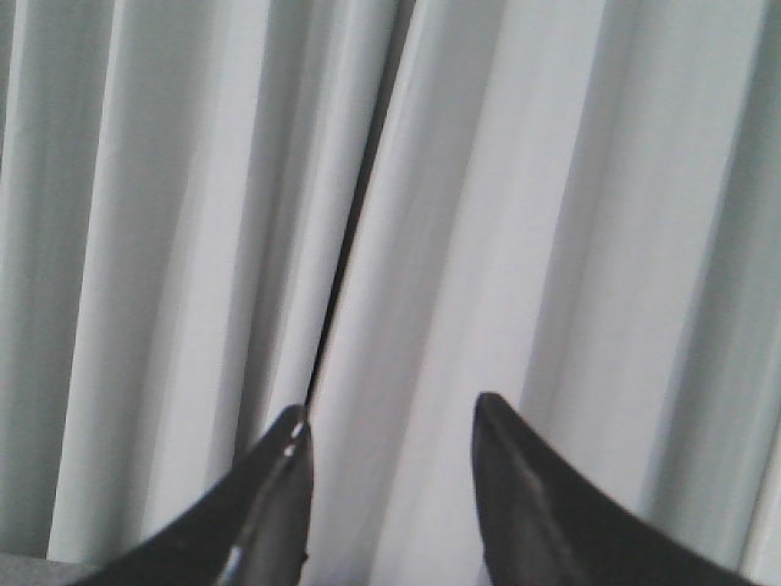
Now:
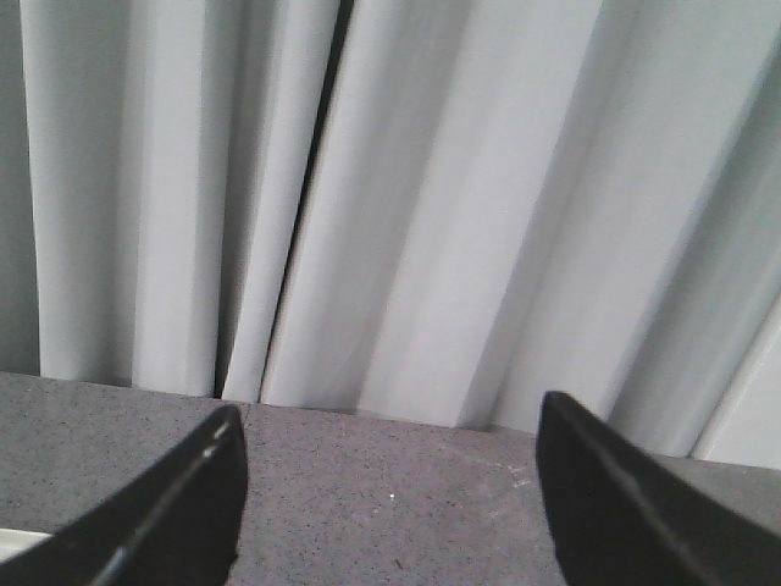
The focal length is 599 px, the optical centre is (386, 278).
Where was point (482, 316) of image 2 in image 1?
hidden
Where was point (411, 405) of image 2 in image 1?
out of view
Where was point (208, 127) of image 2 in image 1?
[235, 306]
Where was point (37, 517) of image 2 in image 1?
out of view
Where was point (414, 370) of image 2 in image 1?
[424, 546]
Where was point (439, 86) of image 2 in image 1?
[434, 268]
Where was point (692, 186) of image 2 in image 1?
[667, 349]
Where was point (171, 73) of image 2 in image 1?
[208, 263]
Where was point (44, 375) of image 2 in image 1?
[51, 558]
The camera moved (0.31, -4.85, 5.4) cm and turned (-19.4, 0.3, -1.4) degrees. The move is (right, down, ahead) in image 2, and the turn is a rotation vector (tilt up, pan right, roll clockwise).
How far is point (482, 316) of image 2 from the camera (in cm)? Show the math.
Match in image 1: hidden, so can't triangulate
Depth by eye ≈ 65.0 cm
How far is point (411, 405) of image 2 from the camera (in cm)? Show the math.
Match in image 1: out of view, so can't triangulate
Depth by eye ≈ 72.7 cm
